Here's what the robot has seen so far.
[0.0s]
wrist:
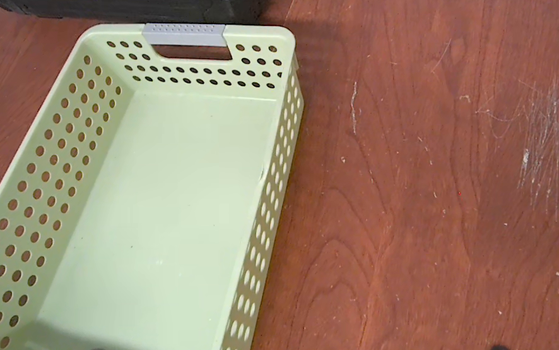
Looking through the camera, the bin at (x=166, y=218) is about 15 in away.
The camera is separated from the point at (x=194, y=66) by 15 in.
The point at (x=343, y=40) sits 17 in from the camera.
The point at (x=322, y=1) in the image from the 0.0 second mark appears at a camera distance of 18 in.
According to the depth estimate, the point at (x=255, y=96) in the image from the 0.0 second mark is 16 in from the camera.
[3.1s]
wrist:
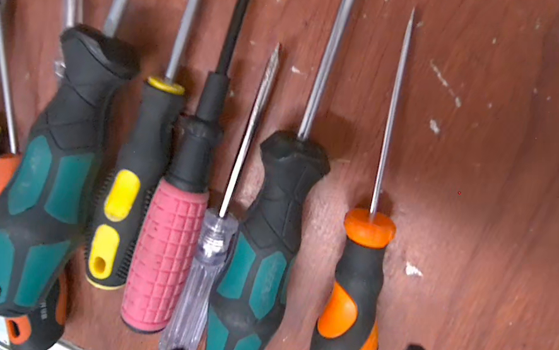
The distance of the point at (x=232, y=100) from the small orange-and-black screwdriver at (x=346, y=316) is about 4 in.
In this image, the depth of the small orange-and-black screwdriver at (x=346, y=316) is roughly 7 in.
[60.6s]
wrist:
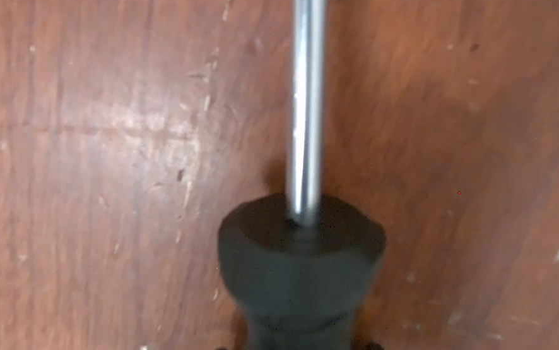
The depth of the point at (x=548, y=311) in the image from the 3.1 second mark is 7 in.
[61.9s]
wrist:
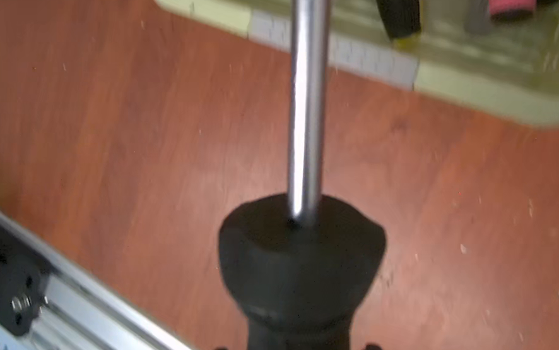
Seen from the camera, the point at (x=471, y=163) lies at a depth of 10 in.
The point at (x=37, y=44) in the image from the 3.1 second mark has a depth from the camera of 7 in.
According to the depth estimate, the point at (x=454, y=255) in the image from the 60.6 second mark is 4 in from the camera.
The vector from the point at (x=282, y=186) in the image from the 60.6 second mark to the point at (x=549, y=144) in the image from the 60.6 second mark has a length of 2 in.
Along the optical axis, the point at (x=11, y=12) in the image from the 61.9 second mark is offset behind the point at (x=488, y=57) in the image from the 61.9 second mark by 5 in.
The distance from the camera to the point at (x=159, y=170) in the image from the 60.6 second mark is 4 in.
